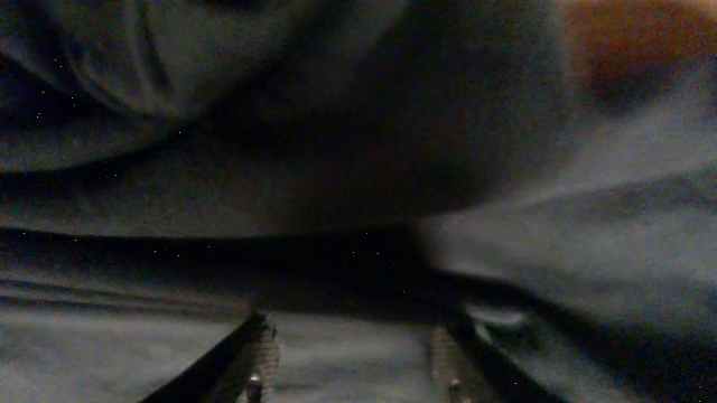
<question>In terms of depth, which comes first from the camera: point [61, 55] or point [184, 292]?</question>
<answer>point [61, 55]</answer>
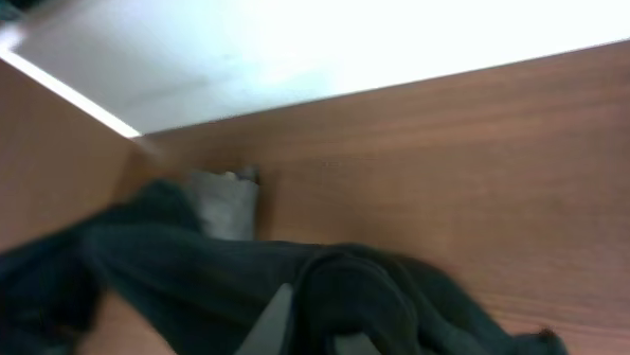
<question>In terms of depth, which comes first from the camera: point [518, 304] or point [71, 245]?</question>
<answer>point [71, 245]</answer>
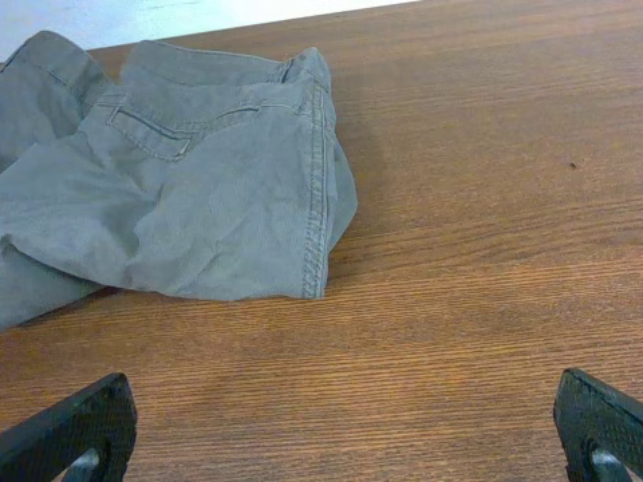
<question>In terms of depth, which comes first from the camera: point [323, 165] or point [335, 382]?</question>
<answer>point [335, 382]</answer>
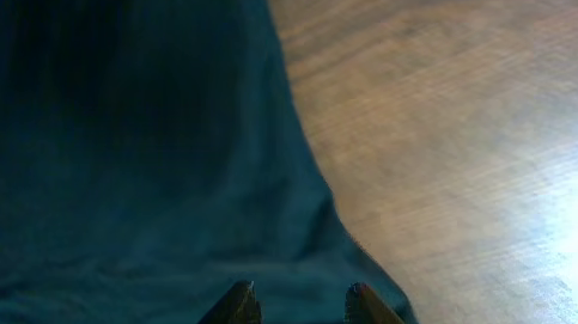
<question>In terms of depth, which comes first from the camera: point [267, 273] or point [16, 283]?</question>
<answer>point [267, 273]</answer>
